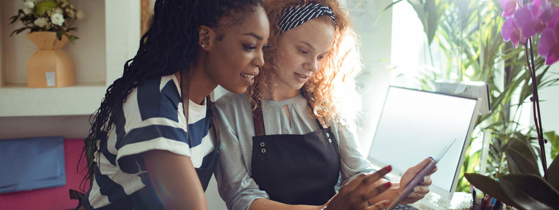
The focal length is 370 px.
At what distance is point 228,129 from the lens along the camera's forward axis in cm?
117

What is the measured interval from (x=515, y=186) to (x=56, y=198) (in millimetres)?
1591

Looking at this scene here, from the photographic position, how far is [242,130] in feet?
3.96

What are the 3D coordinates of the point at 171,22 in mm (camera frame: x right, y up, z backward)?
(-247, 187, -851)

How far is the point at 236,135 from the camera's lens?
3.90 ft

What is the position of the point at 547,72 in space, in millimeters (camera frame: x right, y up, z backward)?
(1578, 190, -2191)

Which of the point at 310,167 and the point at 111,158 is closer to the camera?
the point at 111,158

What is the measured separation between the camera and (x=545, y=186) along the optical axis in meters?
0.57

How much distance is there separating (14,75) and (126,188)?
109 cm

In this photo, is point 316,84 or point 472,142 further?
point 472,142

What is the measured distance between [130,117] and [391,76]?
5.05 feet

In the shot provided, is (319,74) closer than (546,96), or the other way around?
(319,74)

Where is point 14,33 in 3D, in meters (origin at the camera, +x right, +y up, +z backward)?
(-1.11, 0.30, -1.56)

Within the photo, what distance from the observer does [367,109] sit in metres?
1.95

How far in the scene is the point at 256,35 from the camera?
870mm

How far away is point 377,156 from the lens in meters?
1.71

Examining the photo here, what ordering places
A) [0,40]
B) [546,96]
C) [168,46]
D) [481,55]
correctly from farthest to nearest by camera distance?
1. [546,96]
2. [481,55]
3. [0,40]
4. [168,46]

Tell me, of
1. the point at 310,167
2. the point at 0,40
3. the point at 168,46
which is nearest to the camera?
the point at 168,46

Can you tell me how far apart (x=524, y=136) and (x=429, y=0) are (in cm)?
72

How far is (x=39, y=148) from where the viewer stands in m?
1.51

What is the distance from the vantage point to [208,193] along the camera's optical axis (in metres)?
1.59

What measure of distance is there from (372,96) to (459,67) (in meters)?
0.45

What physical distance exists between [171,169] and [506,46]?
2.08 meters
